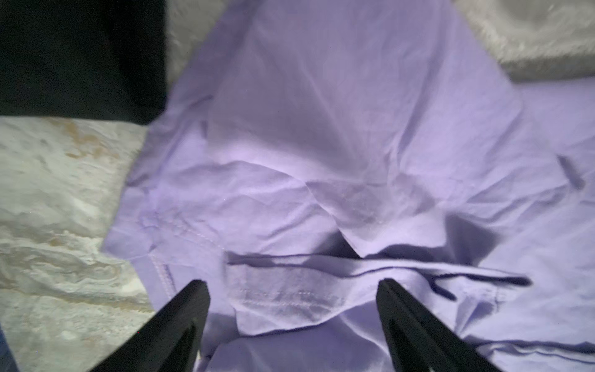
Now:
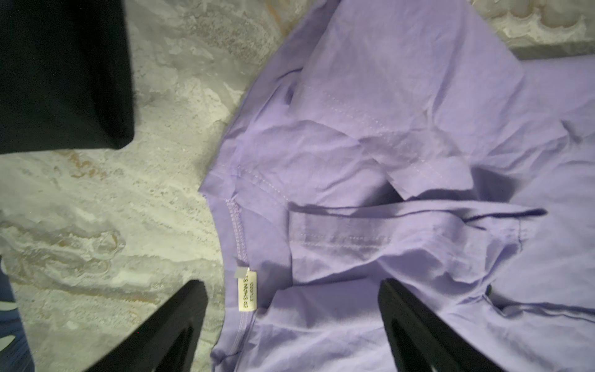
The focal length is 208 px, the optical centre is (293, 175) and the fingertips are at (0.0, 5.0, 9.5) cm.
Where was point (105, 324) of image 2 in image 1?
[111, 335]
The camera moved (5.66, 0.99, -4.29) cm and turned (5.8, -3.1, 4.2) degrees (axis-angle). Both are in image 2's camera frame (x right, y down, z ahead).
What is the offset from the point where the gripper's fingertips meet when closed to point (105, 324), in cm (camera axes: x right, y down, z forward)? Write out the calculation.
Same point in image 1: (111, 335)
Lens distortion: small
With the camera's turn undone = (111, 335) rotated by (-5.8, 3.1, -4.2) degrees = (128, 377)
Parallax in y = 377 - 324 = 53 px
Pixels from centre = 377 - 175 = 202 px
Depth = (focal length * move down - pixels from centre * move ahead) / parallax = (208 * 0.99 - 202 * (-4.29)) / 53 = (205.92 - (-866.58)) / 53 = 1072.5 / 53 = 20.2 cm
Right of the camera ~ -18.3 cm
Down from the camera ~ 13.6 cm
Offset = (right, down, depth) - fingertips = (-18.3, 13.6, 20.2) - (0.0, 5.0, 9.5) = (-18.3, 8.6, 10.7) cm
Between the fingers? no
